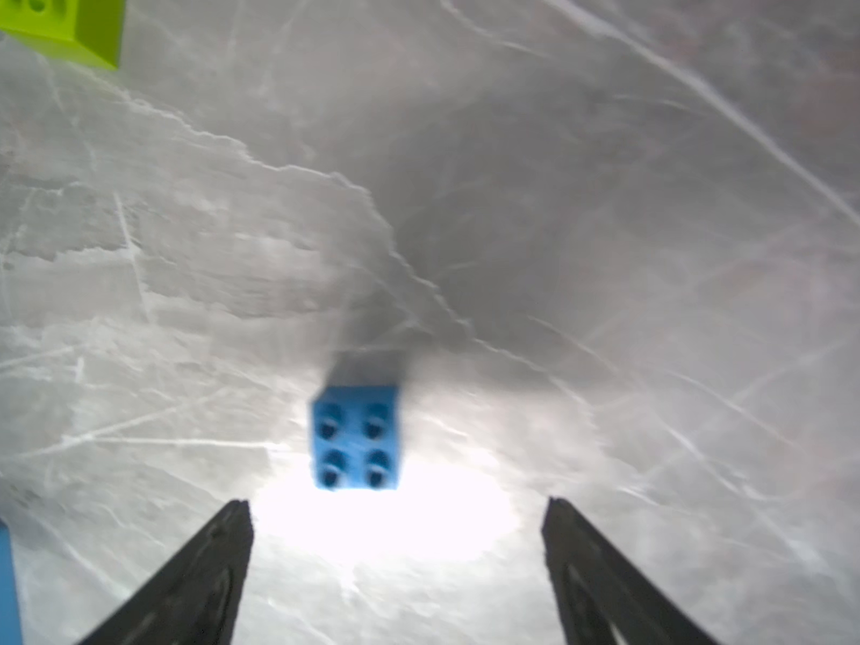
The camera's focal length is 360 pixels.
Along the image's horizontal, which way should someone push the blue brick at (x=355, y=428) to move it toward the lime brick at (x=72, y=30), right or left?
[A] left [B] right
A
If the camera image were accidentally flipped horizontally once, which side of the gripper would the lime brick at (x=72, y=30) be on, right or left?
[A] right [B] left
A
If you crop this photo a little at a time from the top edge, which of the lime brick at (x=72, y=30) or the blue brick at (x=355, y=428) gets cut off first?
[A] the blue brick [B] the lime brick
B
